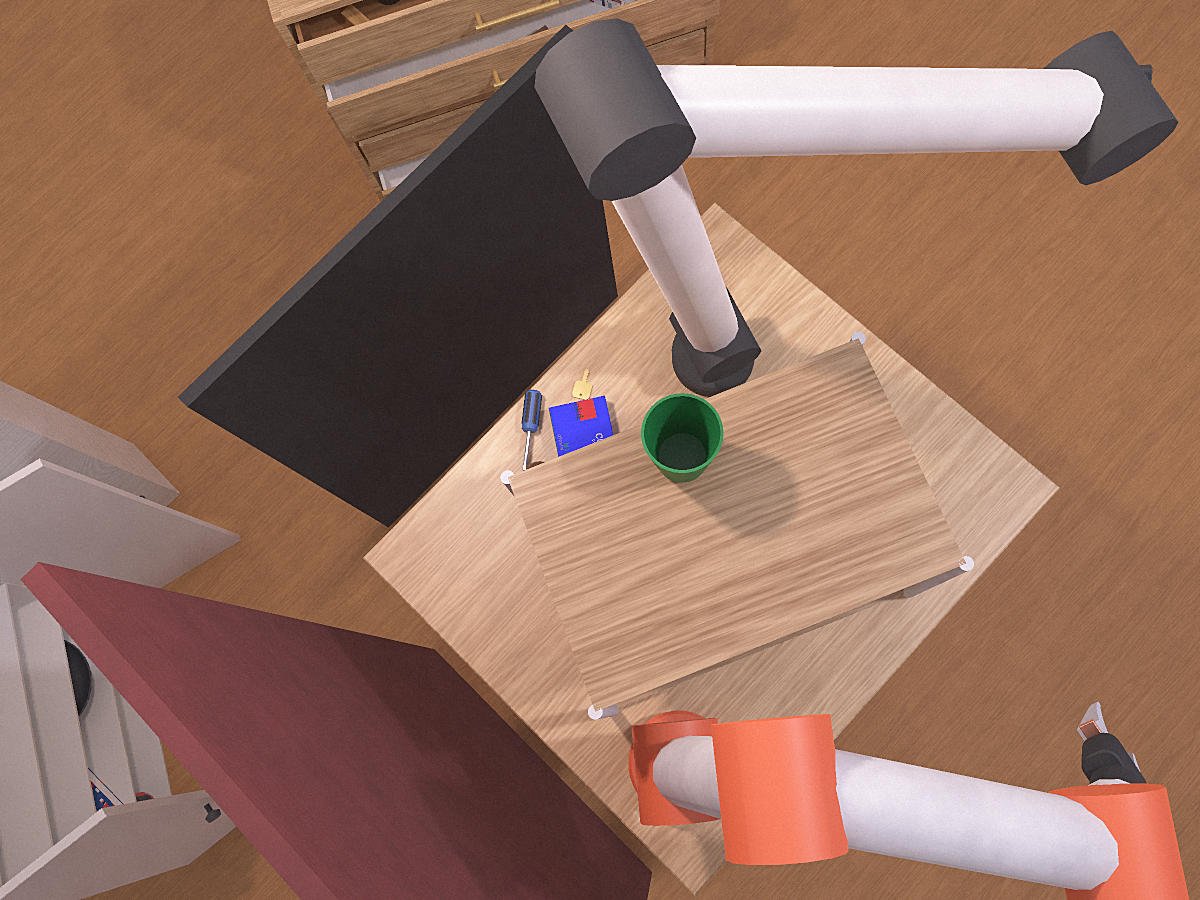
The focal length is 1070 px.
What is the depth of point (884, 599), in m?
1.383
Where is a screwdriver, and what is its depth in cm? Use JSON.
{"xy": [530, 418], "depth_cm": 145.9}
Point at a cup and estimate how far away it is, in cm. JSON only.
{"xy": [682, 436], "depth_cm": 115.5}
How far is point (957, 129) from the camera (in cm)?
85.0
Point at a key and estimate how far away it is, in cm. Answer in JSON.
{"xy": [582, 388], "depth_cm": 148.3}
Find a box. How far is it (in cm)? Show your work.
Pixel: (580, 424)
Endpoints: (553, 432), (609, 419)
Size in the image = sqrt((609 - 553)^2 + (432 - 419)^2) = 57 px
Physical size: about 7.8 cm
Distance = focal length * physical size / size in the image = 1070 * 7.8 / 57 = 146.4 cm
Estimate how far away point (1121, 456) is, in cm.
225.2
